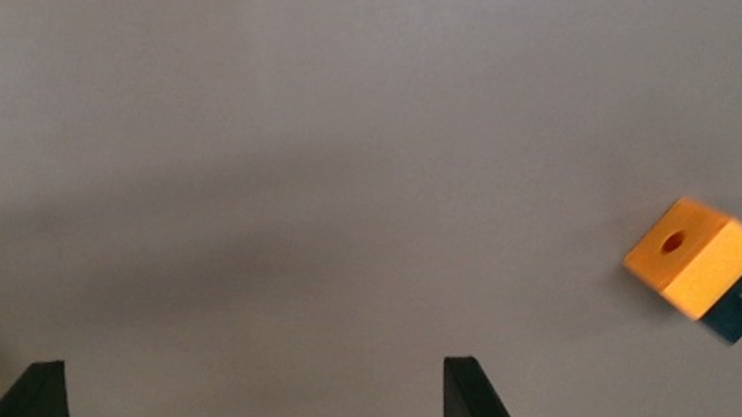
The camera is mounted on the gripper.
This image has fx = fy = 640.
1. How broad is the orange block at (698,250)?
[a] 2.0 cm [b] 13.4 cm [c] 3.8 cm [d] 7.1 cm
d
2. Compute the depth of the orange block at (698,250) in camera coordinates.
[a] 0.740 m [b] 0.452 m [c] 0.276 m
b
